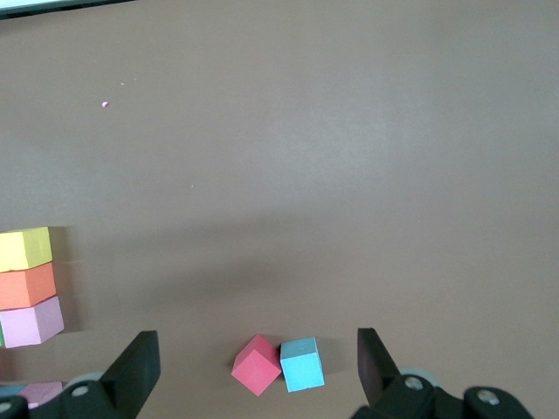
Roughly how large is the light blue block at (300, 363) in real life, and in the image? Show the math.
Real size: about 7.7 cm
Opposite edges: (296, 341), (306, 388)
Size in the image = sqrt((306 - 296)^2 + (388 - 341)^2) = 48 px
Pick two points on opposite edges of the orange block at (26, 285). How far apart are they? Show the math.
Real size: about 6.1 cm
Opposite edges: (23, 270), (30, 306)
Size in the image = sqrt((30 - 23)^2 + (306 - 270)^2) = 37 px
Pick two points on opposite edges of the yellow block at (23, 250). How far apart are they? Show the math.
Real size: about 6.1 cm
Opposite edges: (21, 230), (26, 268)
Size in the image = sqrt((26 - 21)^2 + (268 - 230)^2) = 38 px
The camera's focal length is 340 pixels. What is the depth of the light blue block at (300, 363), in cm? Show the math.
Distance from the camera = focal length * real size / size in the image = 340 * 7.7 / 48 = 54.5 cm
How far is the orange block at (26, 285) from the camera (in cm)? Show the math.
Distance from the camera = focal length * real size / size in the image = 340 * 6.1 / 37 = 56.1 cm
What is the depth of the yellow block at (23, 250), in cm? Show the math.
Distance from the camera = focal length * real size / size in the image = 340 * 6.1 / 38 = 54.6 cm
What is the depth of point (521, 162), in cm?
56.9
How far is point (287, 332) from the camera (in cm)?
60.4
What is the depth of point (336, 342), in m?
0.604
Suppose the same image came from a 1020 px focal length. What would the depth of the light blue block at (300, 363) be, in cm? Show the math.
Distance from the camera = focal length * real size / size in the image = 1020 * 7.7 / 48 = 163.6 cm
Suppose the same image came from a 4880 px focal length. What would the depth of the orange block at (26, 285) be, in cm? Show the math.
Distance from the camera = focal length * real size / size in the image = 4880 * 6.1 / 37 = 804.5 cm
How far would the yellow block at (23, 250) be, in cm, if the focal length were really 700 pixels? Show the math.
Distance from the camera = focal length * real size / size in the image = 700 * 6.1 / 38 = 112.4 cm
